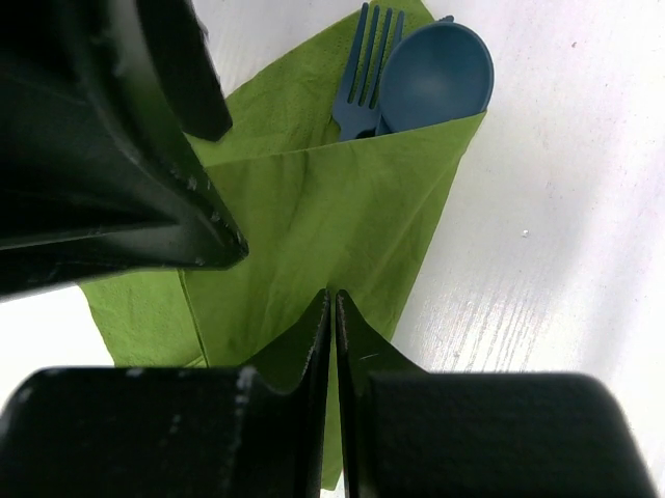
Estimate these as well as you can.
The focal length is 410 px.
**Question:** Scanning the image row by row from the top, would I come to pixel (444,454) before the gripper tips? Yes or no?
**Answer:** no

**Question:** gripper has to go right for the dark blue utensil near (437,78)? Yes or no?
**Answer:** yes

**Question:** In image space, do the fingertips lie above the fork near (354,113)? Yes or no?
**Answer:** no

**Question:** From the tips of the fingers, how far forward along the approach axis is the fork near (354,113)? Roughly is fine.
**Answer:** 6 centimetres

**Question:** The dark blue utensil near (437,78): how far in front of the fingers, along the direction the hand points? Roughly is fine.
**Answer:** 7 centimetres

